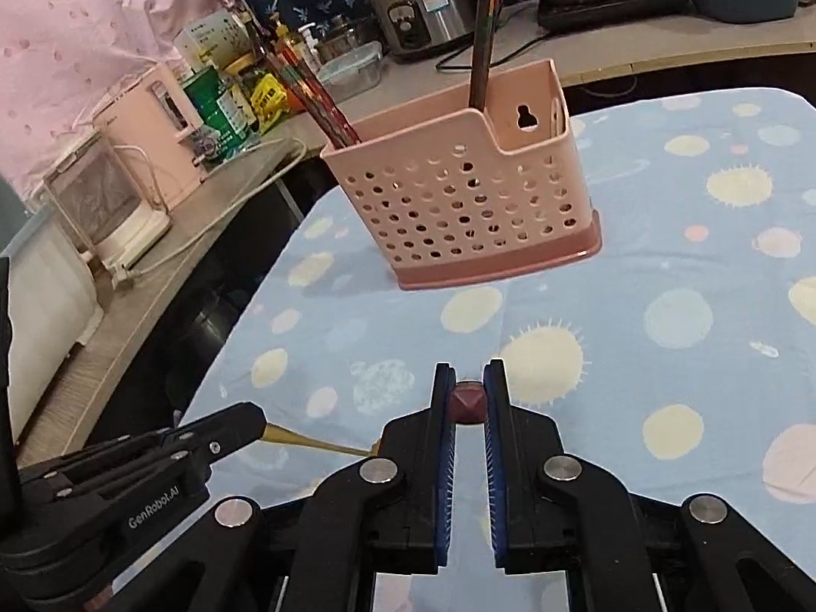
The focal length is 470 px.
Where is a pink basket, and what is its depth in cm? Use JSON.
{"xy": [461, 194], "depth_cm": 33.9}
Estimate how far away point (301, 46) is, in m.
1.038
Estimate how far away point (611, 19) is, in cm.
71.4
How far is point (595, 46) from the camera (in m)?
0.659
